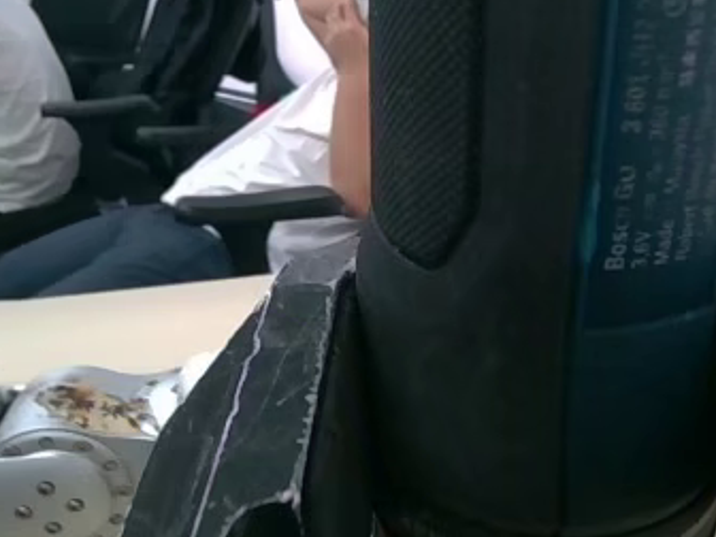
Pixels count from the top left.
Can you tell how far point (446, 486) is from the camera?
0.075 m.
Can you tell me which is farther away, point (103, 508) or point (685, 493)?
Point (103, 508).
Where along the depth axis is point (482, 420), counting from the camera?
0.069 m.
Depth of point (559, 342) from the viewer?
0.064 m.
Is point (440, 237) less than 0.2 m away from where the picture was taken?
Yes.
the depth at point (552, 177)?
0.058 m.
